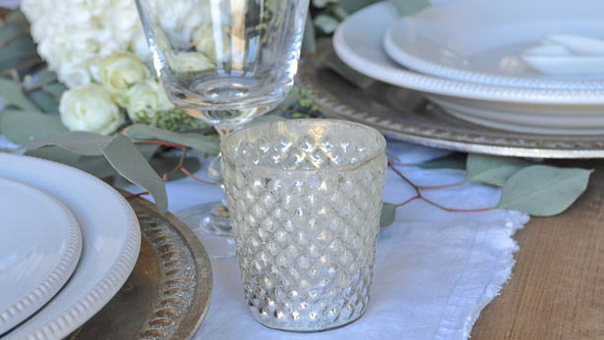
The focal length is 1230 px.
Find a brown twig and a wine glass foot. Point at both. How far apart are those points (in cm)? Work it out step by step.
Brown twig: at (428, 200), depth: about 60.7 cm
Wine glass foot: at (211, 227), depth: about 58.7 cm
Offset across the image: about 10.7 cm
Depth offset = 60.7 - 58.7 = 2.0 cm
Straight-line distance = sqrt(offset across the image^2 + depth offset^2) = sqrt(10.7^2 + 2.0^2) = 10.9 cm
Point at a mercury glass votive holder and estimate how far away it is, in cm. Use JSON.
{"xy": [305, 218], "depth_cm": 48.0}
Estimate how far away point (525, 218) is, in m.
0.578
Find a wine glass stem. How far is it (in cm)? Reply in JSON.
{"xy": [217, 177], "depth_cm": 60.3}
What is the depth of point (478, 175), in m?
0.609
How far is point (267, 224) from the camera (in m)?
0.486
